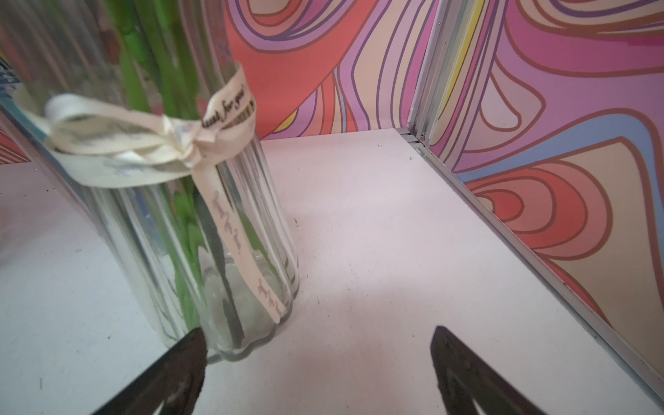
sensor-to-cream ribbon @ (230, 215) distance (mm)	102
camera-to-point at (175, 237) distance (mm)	99
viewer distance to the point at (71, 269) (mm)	212
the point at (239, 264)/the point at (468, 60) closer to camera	point at (239, 264)
